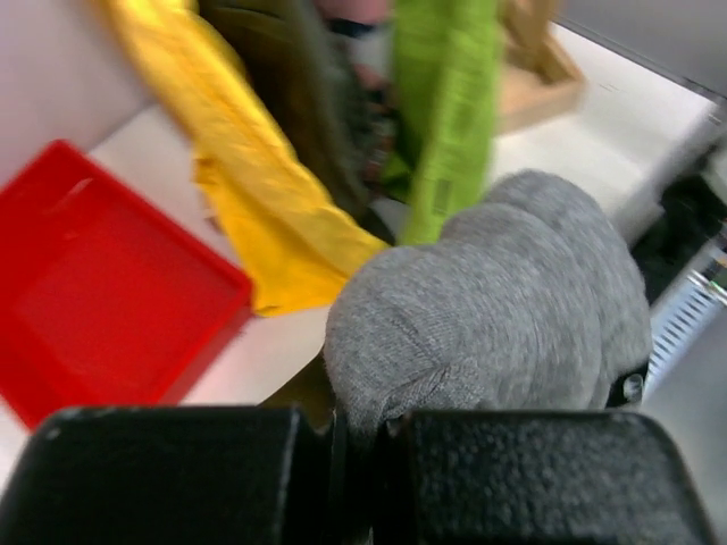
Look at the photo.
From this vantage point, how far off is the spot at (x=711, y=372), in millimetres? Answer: about 495 millimetres
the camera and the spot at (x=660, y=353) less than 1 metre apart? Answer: yes
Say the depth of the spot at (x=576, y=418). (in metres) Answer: about 0.033 metres
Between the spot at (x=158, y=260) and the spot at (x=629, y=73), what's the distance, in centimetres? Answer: about 77.3 centimetres
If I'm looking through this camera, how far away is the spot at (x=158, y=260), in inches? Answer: about 25.8 inches
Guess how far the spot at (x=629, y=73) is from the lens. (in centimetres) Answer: about 67.2 centimetres
